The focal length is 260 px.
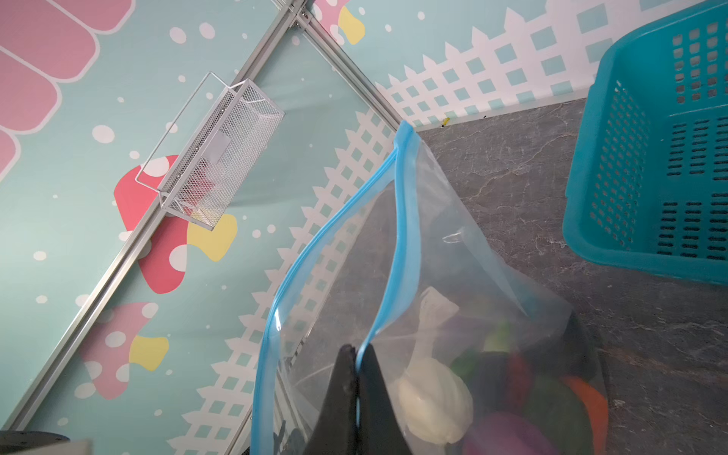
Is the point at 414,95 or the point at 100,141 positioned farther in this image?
the point at 414,95

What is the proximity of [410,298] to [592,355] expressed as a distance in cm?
31.1

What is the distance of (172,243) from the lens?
1.819 ft

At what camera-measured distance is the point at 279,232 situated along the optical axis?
2.188 feet

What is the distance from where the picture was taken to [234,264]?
0.62 m

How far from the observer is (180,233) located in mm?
560

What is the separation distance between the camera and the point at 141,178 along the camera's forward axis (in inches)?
20.24

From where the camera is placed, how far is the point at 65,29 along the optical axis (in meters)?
0.44

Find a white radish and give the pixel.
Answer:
(433, 397)

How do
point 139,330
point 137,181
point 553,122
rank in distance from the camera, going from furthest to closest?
point 139,330 > point 137,181 > point 553,122

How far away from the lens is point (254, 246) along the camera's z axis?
0.64 m

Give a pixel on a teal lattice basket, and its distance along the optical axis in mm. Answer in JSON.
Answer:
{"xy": [649, 177], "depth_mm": 286}

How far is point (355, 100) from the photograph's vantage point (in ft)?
2.40

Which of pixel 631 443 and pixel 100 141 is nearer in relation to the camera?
pixel 631 443

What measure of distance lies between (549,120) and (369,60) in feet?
1.41

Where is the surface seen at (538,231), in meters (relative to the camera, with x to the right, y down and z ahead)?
(0.255, 0.019, 0.359)

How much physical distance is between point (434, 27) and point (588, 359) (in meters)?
0.53

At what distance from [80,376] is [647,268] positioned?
34.29 inches

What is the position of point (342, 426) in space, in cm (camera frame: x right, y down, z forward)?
(-0.4, 4.6, 6.0)
